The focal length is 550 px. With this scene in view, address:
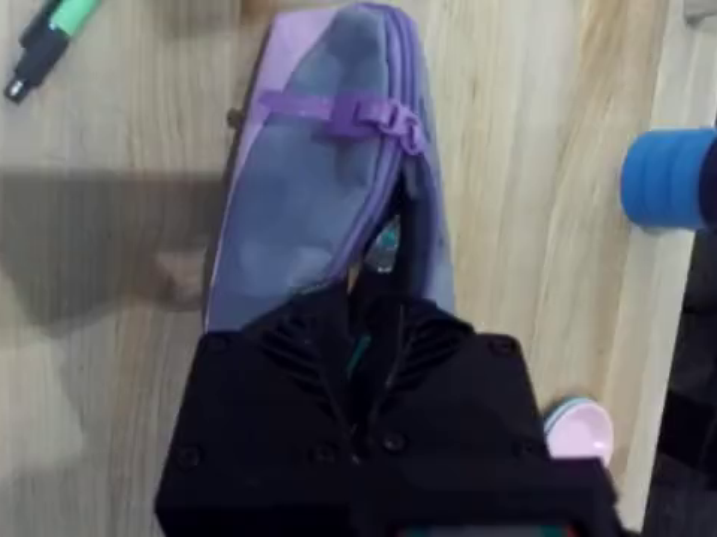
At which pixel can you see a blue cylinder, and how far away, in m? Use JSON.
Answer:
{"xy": [714, 178], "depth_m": 0.355}

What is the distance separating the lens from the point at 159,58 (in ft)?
0.78

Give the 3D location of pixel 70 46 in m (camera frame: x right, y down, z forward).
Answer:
(-0.118, -0.091, 0.221)

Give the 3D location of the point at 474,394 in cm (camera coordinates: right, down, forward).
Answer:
(2.8, 3.0, 13.2)

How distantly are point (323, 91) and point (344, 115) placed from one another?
0.02 metres

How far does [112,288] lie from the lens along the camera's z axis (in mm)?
245

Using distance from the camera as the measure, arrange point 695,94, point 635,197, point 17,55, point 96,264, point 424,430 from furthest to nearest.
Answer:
point 695,94 > point 635,197 > point 96,264 > point 17,55 > point 424,430

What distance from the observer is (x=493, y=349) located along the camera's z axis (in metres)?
0.15

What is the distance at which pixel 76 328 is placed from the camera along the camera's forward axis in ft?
0.79

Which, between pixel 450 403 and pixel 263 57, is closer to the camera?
pixel 450 403

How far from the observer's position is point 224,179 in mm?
262

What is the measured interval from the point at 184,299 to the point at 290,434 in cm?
15.6

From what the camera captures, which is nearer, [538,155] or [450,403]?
[450,403]

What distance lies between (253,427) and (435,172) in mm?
124

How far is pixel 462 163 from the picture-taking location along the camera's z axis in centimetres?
33.2

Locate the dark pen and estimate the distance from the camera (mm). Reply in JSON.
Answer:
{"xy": [380, 255], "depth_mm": 206}

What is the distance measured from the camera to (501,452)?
0.374ft

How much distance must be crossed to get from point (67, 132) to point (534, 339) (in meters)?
0.32

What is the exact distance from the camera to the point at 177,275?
0.26m
